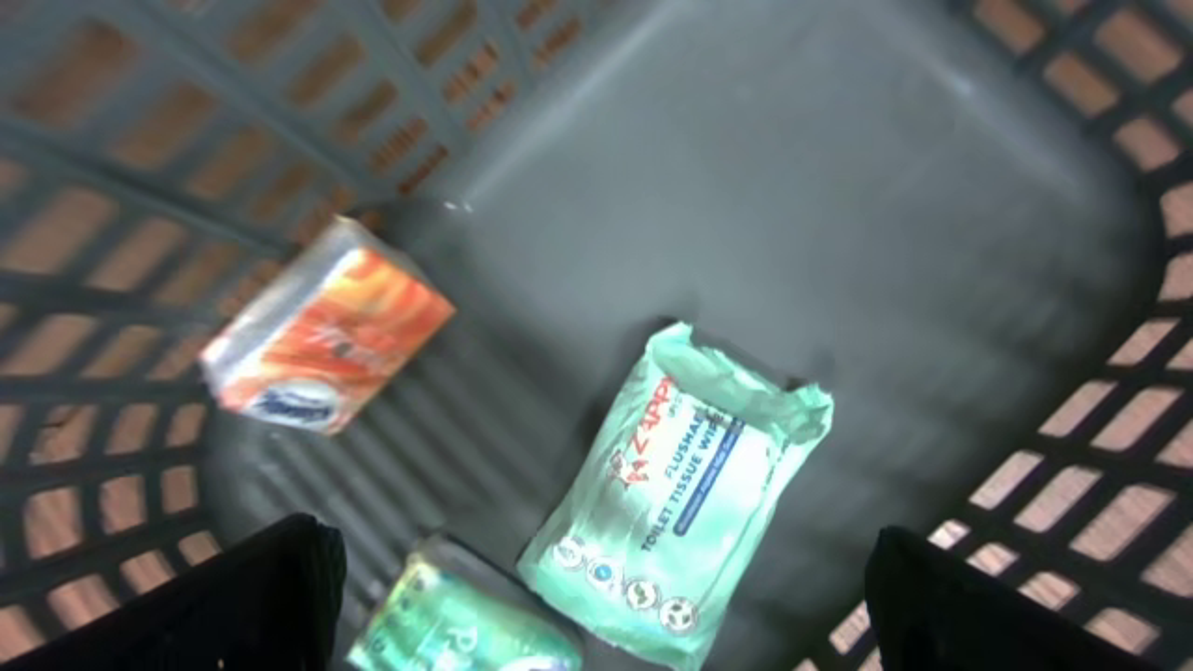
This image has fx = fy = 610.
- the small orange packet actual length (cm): 7.7
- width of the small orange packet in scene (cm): 5.5
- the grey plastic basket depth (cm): 25.3
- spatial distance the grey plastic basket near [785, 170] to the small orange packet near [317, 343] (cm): 19.5
